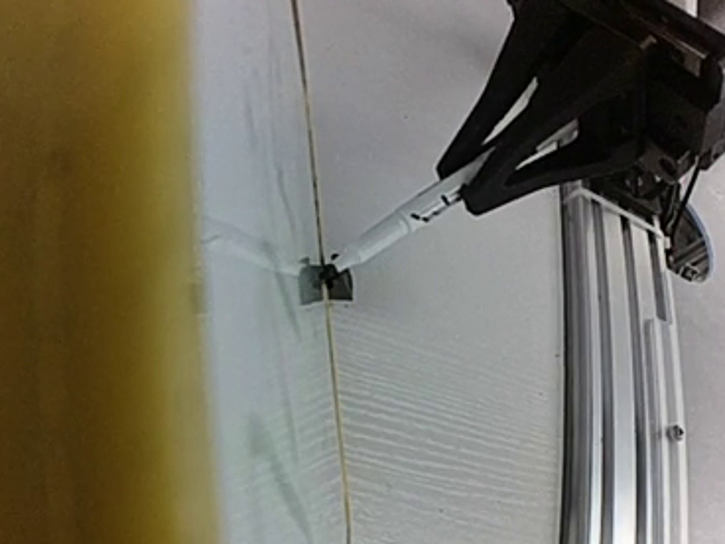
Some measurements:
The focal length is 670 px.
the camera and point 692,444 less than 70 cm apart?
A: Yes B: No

A: Yes

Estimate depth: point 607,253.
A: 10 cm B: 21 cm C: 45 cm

C: 45 cm

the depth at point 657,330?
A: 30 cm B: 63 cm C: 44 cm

C: 44 cm

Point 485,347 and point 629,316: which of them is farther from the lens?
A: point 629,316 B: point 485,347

A: point 629,316

